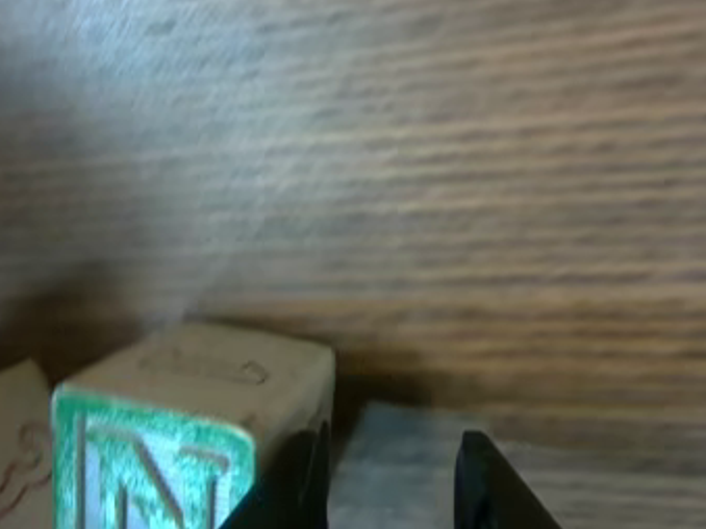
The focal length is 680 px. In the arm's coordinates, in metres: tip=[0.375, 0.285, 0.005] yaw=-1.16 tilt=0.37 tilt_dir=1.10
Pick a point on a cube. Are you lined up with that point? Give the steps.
Cube: at (178, 415)
Going straight down, the gripper lands at: (413, 417)
Error right in the picture ≈ -0.025 m
Error up in the picture ≈ 0.010 m
Picture right, in the arm's axes = (cos(yaw), sin(yaw)) = (cos(-1.16), sin(-1.16)) = (0.399, -0.917)
Picture up, in the arm's axes = (-sin(yaw), cos(yaw)) = (0.917, 0.399)
Move = error right × picture right + error up × picture up = -0.025 × (0.399, -0.917) + 0.010 × (0.917, 0.399) = (-0.001, 0.027) m
New position = tip + move = (0.375, 0.285) + (-0.001, 0.027) = (0.374, 0.312) m
Length of the move = √((-0.001)² + 0.027²) = 0.027 m
Lined up (within 0.02 m)? 0.027 ≥ 0.02, so no
